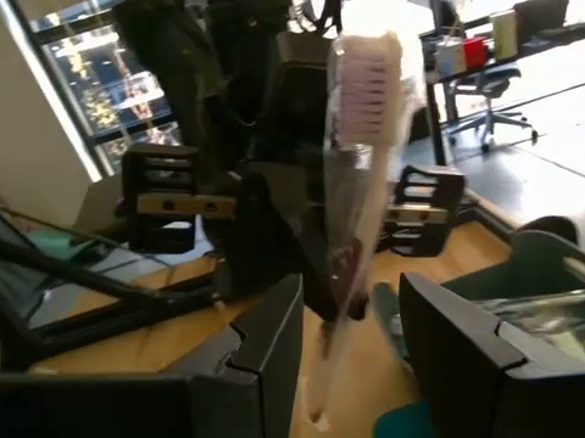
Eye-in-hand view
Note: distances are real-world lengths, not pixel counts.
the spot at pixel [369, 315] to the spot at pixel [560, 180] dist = 242 cm
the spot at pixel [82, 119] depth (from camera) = 327 cm
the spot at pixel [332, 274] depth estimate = 15 cm
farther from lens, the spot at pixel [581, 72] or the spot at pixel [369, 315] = the spot at pixel [581, 72]
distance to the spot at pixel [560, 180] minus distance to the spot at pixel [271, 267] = 211 cm
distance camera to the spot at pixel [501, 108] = 335 cm
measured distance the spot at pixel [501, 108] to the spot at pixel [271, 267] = 380 cm
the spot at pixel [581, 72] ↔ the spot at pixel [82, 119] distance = 439 cm
